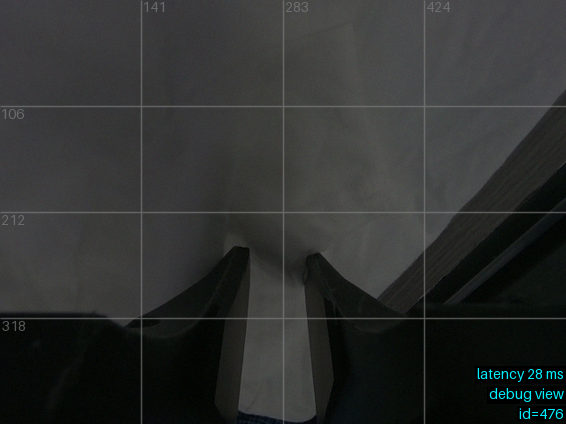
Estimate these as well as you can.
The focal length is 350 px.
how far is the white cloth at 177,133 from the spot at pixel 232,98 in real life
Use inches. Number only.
1.0
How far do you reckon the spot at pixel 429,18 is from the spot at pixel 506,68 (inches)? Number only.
1.4
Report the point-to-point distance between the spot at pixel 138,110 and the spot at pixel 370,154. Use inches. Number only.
3.6
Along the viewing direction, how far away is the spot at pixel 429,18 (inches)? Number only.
4.4
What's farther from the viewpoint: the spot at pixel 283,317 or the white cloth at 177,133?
spot at pixel 283,317
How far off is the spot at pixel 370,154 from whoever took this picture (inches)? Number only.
5.6
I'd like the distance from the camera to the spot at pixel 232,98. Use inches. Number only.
5.0
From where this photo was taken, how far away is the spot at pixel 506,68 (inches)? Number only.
4.8
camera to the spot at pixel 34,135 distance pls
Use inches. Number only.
5.2
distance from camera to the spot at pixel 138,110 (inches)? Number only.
5.0
